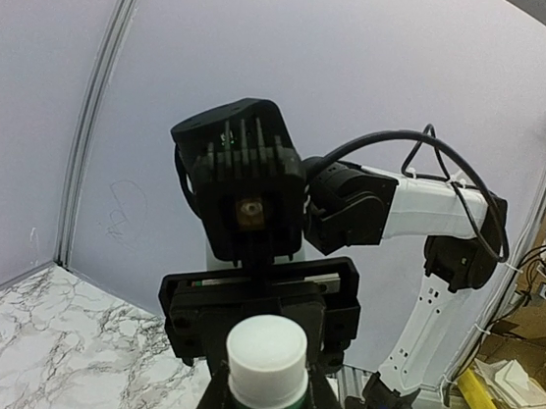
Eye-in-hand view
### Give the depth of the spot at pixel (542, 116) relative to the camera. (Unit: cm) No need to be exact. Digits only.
56

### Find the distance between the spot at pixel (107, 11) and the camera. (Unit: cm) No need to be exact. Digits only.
59

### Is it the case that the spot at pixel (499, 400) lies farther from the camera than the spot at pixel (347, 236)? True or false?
True.

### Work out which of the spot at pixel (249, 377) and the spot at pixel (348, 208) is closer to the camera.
spot at pixel (249, 377)

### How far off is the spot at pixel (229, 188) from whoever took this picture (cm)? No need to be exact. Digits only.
10

